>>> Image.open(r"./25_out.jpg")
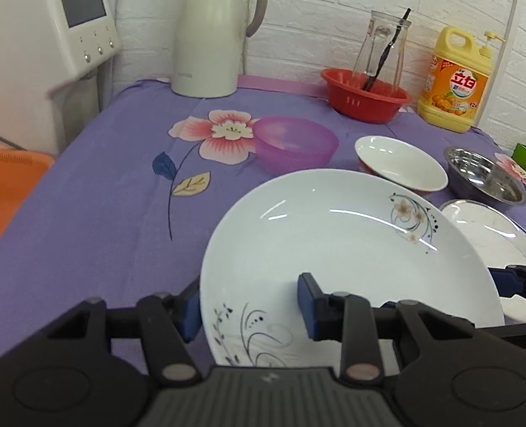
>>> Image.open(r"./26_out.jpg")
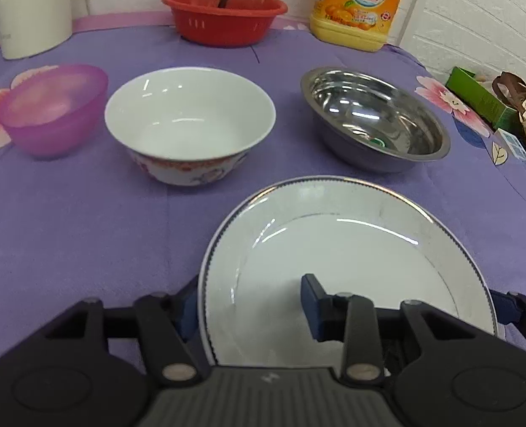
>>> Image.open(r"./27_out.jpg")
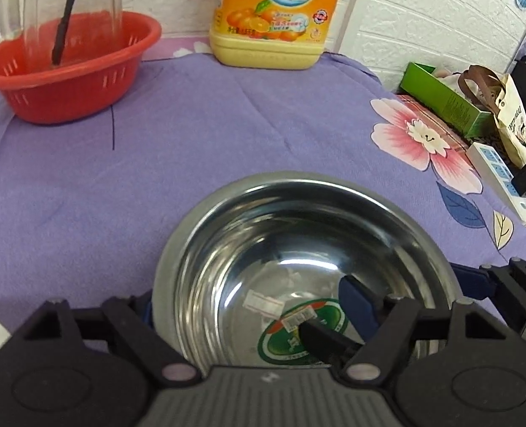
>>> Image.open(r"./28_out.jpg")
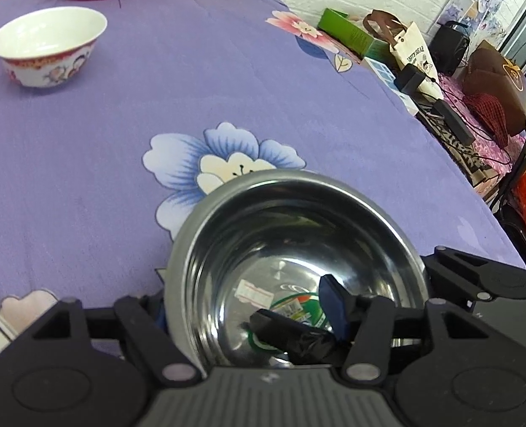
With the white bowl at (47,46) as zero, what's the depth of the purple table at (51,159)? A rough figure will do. approximately -4 cm
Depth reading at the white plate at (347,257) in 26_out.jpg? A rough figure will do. approximately 18 cm
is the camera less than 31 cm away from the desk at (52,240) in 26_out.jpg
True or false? true
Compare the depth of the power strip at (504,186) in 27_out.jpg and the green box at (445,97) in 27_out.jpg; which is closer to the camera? the power strip
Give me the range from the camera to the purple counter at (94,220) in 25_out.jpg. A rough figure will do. approximately 26 cm
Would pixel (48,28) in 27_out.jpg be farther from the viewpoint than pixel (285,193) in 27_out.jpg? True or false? true
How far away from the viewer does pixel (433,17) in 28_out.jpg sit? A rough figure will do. approximately 98 cm
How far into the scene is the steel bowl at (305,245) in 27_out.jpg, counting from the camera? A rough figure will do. approximately 18 cm
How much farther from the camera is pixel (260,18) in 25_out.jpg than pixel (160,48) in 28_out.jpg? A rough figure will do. 15 cm
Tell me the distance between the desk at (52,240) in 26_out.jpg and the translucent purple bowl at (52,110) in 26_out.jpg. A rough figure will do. approximately 15 cm
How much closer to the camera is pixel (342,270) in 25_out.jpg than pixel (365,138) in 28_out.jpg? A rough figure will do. 15 cm
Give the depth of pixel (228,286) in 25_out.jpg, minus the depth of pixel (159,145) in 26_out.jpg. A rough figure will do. -8 cm
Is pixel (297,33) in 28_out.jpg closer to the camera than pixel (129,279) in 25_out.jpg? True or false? false
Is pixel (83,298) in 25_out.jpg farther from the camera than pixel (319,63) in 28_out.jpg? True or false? false
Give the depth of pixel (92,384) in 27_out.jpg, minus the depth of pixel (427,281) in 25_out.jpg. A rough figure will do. -13 cm
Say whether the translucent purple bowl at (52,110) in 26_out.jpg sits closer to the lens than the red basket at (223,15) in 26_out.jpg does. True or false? true
